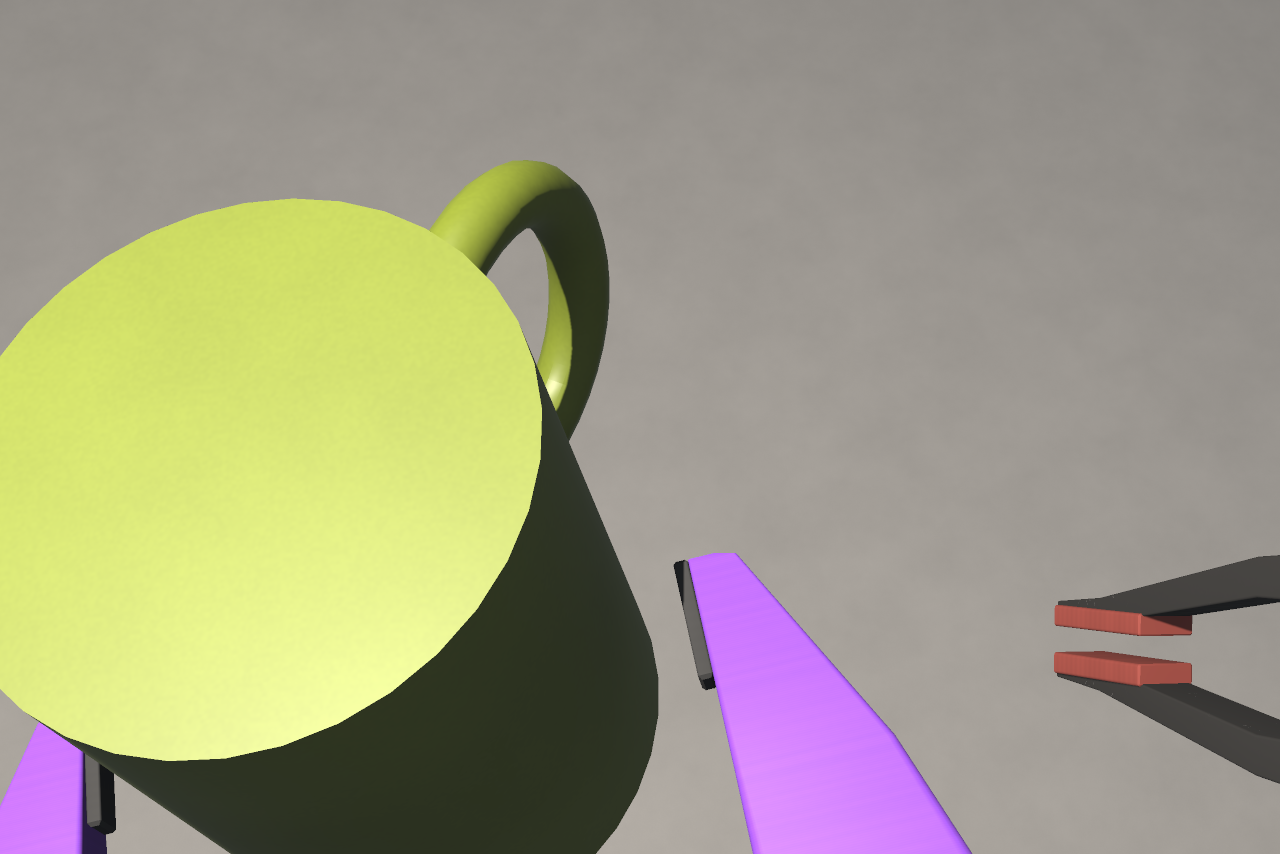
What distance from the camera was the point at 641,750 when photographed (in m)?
0.266

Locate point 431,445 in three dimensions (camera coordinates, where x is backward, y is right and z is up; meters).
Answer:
(-0.199, -0.024, -0.002)

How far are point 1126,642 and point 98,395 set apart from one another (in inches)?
50.57

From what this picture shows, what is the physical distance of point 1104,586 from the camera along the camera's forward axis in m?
1.418

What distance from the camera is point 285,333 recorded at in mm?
210

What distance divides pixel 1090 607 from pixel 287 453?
1.108 feet

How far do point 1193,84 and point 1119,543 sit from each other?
49.7 centimetres

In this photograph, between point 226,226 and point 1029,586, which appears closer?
point 226,226

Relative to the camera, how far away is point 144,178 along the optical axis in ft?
5.286

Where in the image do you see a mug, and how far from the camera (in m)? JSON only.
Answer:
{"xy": [328, 530], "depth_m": 0.196}

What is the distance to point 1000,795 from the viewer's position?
1.339 m

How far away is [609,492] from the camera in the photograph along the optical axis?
57.48 inches

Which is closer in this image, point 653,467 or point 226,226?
point 226,226

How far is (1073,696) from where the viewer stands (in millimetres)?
1375

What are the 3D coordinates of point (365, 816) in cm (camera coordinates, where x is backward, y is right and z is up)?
(-21.0, -3.3, -4.7)

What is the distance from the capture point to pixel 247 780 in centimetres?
19.2

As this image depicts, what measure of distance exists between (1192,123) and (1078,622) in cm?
125.6

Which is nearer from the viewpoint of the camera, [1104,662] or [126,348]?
[126,348]
